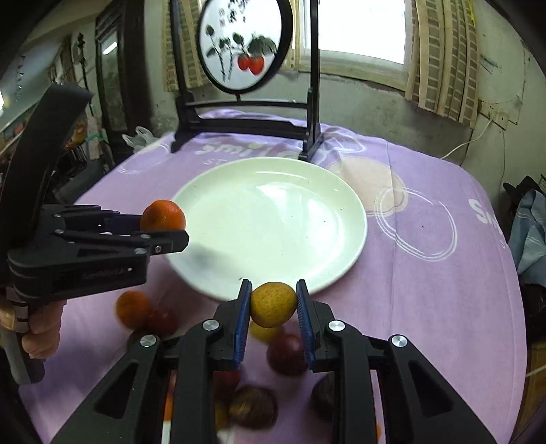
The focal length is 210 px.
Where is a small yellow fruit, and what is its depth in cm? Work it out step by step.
Pixel: (273, 304)
Endpoints: (273, 281), (273, 327)
Size in pixels = 327 - 281 = 46 px
True size ≈ 2.4 cm
Depth = focal length * true size / size in pixels = 210 * 2.4 / 46 = 11.0 cm
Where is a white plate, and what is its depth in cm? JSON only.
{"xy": [273, 219], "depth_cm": 27.7}
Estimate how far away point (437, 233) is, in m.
0.239
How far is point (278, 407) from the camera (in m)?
0.132
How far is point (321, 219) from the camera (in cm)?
27.3
